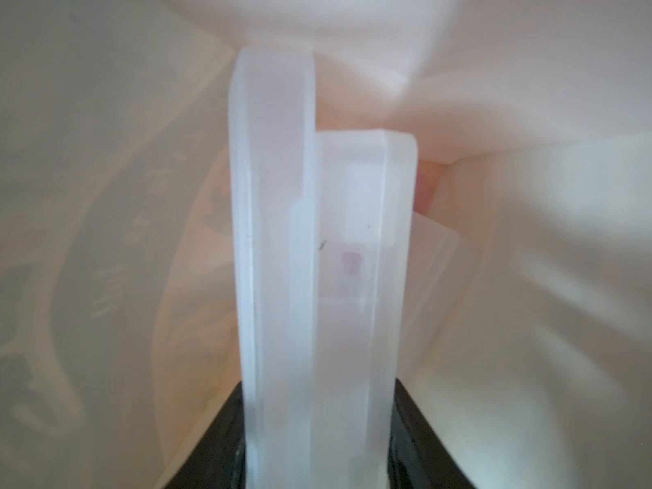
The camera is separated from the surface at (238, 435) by 8 cm.
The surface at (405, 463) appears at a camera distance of 8 cm.
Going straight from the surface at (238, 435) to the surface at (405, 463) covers 5 cm.
